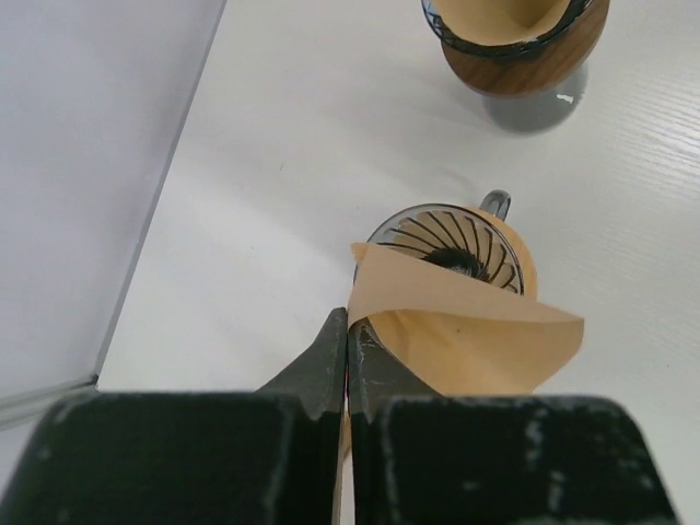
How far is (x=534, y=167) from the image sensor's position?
392 millimetres

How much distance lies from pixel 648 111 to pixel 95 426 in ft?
1.444

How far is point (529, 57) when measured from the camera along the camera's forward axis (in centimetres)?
26.0

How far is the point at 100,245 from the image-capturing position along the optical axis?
0.589 m

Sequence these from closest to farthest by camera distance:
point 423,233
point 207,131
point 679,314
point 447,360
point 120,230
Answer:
point 447,360
point 423,233
point 679,314
point 207,131
point 120,230

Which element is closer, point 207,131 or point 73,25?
point 73,25

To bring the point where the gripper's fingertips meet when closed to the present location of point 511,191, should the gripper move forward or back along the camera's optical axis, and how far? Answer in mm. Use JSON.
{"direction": "forward", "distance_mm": 253}

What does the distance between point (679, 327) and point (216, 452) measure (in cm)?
42.2

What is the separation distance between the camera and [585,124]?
1.225ft

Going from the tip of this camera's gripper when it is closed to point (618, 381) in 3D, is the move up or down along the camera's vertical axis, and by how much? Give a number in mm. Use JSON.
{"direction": "down", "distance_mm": 82}

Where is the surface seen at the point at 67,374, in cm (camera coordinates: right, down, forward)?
(-44.5, 16.9, 65.7)

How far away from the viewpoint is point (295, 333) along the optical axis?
0.511 m

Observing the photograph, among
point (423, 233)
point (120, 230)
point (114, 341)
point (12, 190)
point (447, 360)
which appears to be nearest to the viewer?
point (447, 360)

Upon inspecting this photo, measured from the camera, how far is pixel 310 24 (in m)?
0.491

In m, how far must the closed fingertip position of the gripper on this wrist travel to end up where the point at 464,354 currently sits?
0.049

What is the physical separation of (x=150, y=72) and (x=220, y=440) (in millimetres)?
603

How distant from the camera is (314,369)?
9.2 centimetres

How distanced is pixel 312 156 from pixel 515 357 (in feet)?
1.251

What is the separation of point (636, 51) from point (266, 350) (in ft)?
1.578

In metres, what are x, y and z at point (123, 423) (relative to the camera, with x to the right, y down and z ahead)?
(-0.018, 0.012, 0.033)

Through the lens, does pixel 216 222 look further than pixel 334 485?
Yes

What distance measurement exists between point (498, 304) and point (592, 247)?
26.2cm

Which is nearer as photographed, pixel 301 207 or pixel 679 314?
pixel 679 314

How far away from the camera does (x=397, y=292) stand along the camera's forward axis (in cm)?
14.4

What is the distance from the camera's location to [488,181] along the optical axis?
411 millimetres

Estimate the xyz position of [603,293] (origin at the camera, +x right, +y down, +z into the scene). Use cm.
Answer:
(21.8, 2.4, 37.0)

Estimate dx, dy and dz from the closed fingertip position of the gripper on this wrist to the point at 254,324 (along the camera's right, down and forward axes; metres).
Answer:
(-0.123, 0.056, 0.388)
